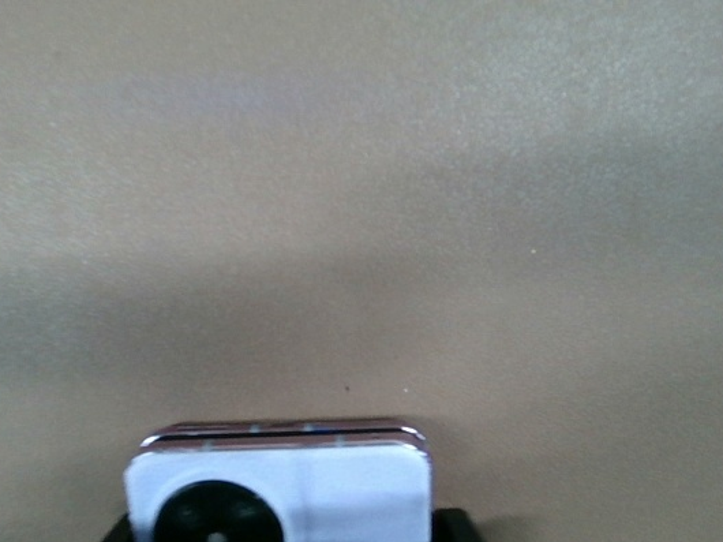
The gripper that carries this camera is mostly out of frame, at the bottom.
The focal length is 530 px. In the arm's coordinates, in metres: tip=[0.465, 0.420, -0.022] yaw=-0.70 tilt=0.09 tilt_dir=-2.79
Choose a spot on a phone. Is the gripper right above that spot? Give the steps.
Phone: pixel (283, 533)
Spot straight below the gripper: (297, 522)
Gap right in the image ≈ 0.001 m
Gap up in the image ≈ 0.020 m, ignoring height (the point only appears below the landing spot because of the viewpoint)
Image right, in the arm's axes = (cos(yaw), sin(yaw)) = (cos(-0.70), sin(-0.70)) = (0.765, -0.644)
Image up, in the arm's axes = (-sin(yaw), cos(yaw)) = (0.644, 0.765)
Move = gap right × image right + gap up × image up = 0.001 × (0.765, -0.644) + 0.020 × (0.644, 0.765) = (0.014, 0.015) m
New position = tip + move = (0.465, 0.420) + (0.014, 0.015) = (0.479, 0.435) m
Length of the move = √(0.014² + 0.015²) = 0.021 m
Lined up (within 0.02 m)? 0.021 ≥ 0.02, so no
